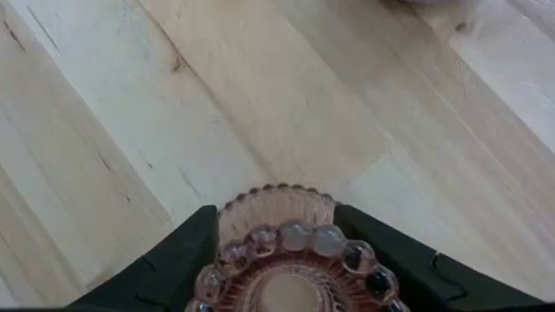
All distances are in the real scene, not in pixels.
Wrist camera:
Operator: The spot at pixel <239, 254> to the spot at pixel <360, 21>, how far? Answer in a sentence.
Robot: Measured in 3D, the distance from the spot at pixel <239, 254> to the spot at pixel <360, 21> is 129 mm.
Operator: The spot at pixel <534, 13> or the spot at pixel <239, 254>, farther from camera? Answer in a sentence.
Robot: Looking at the spot at pixel <534, 13> and the spot at pixel <239, 254>, the one further back is the spot at pixel <534, 13>.
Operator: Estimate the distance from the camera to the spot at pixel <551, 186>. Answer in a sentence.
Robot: The distance between the lens and the spot at pixel <551, 186> is 159 mm.
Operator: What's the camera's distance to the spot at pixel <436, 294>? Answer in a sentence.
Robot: The photo places the spot at pixel <436, 294> at a depth of 63 mm.
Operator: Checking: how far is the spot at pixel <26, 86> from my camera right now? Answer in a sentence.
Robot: The spot at pixel <26, 86> lies at roughly 164 mm from the camera.
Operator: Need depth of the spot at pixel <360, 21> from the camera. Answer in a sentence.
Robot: The estimated depth of the spot at pixel <360, 21> from the camera is 169 mm.
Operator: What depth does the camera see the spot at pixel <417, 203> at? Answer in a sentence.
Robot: The estimated depth of the spot at pixel <417, 203> from the camera is 158 mm.
